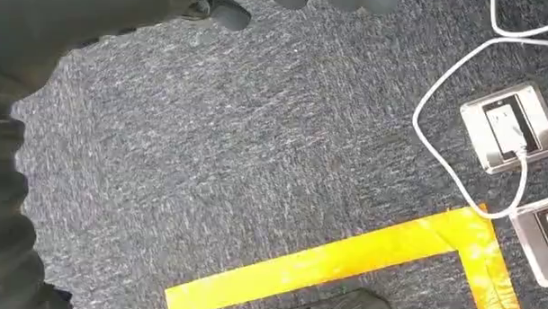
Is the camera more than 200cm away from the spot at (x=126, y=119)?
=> No
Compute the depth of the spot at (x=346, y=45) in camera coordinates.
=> 65.5cm
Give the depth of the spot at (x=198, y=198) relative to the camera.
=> 74.5cm
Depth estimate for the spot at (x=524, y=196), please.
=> 52.7cm
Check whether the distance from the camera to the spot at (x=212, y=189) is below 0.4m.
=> No
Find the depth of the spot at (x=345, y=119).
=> 64.5cm
